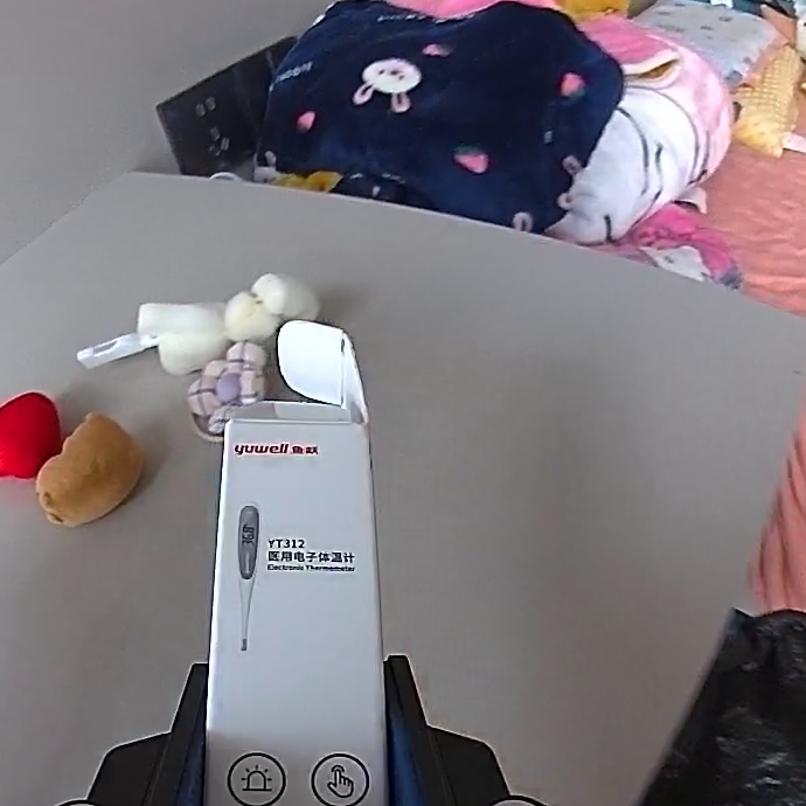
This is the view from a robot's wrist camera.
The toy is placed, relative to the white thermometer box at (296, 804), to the left in this shot.
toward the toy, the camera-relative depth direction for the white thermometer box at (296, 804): farther
